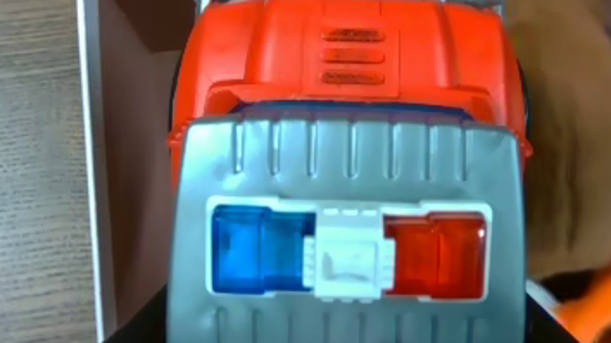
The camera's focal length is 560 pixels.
### How does the arm need to move the fingertips, in the gripper frame, to reach the orange toy truck at pixel column 347, row 106?
A. right by 0.1 centimetres; up by 3.9 centimetres; back by 0.2 centimetres B. right by 0.1 centimetres; down by 3.9 centimetres; back by 0.2 centimetres
A

